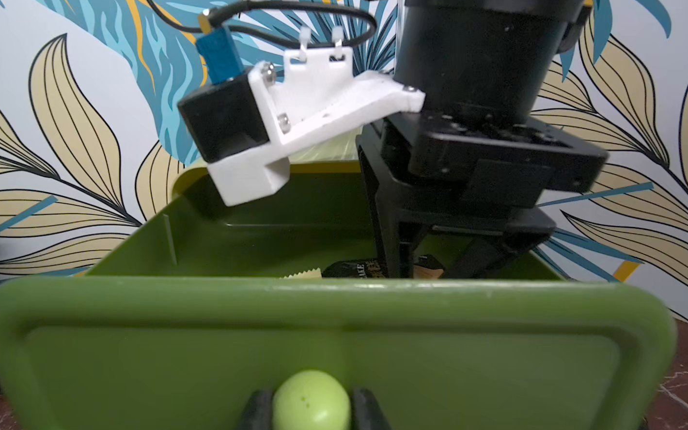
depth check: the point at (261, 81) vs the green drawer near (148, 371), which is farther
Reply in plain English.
The point at (261, 81) is further.

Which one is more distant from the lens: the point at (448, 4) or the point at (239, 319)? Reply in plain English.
The farther one is the point at (448, 4).

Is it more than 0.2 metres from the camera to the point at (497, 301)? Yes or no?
No

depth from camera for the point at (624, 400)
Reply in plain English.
Looks like 0.100 metres.

